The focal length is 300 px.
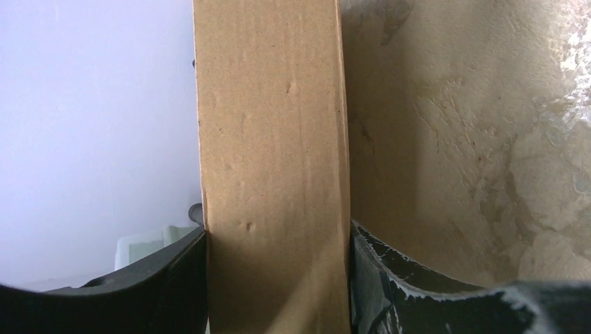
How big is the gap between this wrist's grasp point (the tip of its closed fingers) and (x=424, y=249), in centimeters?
10.1

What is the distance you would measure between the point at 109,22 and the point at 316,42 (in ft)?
1.95

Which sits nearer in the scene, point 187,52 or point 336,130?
point 336,130

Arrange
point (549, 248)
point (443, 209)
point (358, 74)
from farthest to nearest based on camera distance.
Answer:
point (358, 74), point (443, 209), point (549, 248)

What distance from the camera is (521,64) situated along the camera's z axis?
0.452 feet

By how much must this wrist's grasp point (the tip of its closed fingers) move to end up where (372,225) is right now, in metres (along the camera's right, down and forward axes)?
(0.065, 0.020, 0.087)

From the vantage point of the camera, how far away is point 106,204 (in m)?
0.73

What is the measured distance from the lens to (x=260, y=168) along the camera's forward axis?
0.358 feet

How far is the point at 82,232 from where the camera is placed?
74.6 centimetres

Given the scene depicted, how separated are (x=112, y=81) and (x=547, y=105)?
681 mm

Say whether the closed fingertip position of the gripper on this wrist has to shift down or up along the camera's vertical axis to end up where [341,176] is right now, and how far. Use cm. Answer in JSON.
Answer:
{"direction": "up", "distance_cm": 2.2}

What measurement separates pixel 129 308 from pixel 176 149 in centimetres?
71.6

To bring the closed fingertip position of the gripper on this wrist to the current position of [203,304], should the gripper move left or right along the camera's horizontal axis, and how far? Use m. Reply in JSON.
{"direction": "left", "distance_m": 0.027}

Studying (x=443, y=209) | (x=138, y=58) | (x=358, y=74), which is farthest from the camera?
(x=138, y=58)

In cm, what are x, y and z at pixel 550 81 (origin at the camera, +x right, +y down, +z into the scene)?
(10.9, -3.8, 12.9)

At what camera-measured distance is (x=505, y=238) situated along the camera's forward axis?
14.8cm

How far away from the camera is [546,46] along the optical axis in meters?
0.13

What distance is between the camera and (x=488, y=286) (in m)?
0.15

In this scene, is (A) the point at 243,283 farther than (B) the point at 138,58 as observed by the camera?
No

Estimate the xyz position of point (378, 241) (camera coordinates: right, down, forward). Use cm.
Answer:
(2.8, 2.6, 10.7)

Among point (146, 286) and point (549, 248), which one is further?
point (549, 248)

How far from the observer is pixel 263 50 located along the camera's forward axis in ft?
0.36

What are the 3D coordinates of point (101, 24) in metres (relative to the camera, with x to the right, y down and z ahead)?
(-0.359, -0.262, 0.533)

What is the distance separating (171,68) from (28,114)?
278 mm

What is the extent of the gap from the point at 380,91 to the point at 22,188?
0.78 meters

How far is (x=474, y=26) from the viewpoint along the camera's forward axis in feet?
0.52
